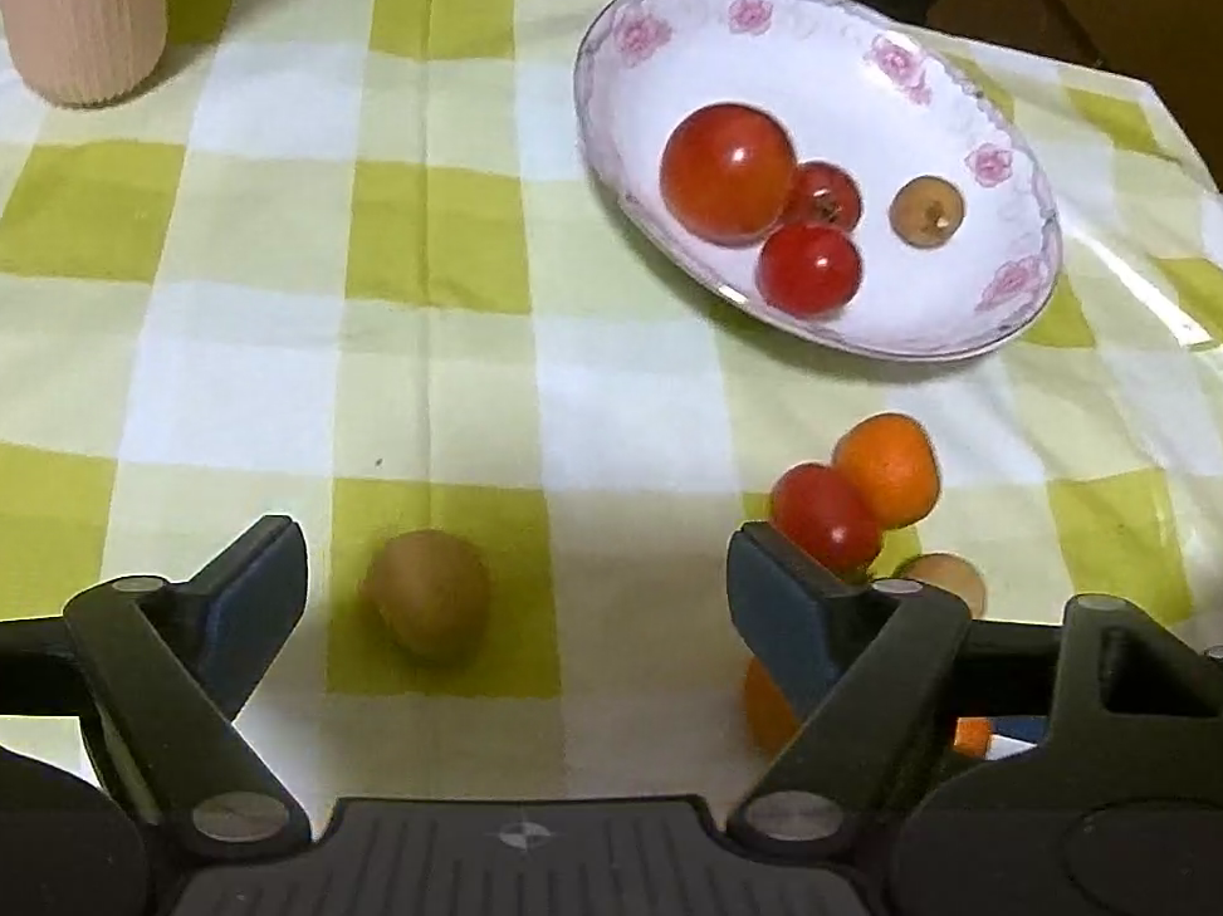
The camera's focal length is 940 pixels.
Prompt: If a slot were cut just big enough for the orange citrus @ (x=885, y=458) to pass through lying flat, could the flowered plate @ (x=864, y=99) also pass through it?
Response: no

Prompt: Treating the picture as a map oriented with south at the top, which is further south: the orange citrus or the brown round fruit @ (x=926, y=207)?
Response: the brown round fruit

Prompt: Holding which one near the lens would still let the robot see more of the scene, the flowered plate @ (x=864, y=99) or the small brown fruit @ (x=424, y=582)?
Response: the small brown fruit

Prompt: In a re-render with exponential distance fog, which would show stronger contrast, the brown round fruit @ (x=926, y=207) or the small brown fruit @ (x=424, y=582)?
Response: the small brown fruit

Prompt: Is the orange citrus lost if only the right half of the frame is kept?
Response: no

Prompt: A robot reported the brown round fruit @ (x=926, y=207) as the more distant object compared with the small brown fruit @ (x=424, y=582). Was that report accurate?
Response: yes

